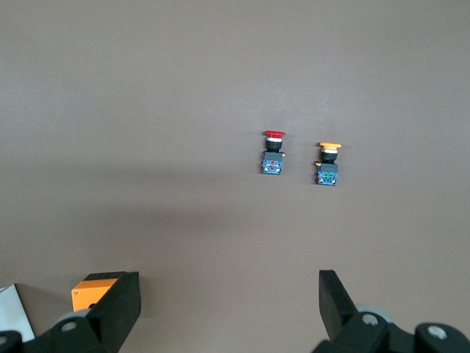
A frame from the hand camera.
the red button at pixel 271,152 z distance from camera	0.539 metres.
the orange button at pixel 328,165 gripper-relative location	0.156 metres right, 0.015 metres up, 0.387 metres forward.
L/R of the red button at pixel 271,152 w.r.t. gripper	Right.
